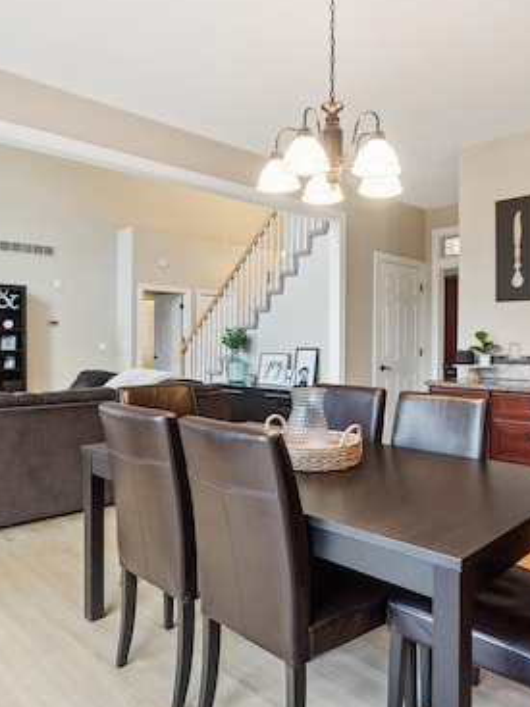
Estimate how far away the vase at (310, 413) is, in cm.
203.3
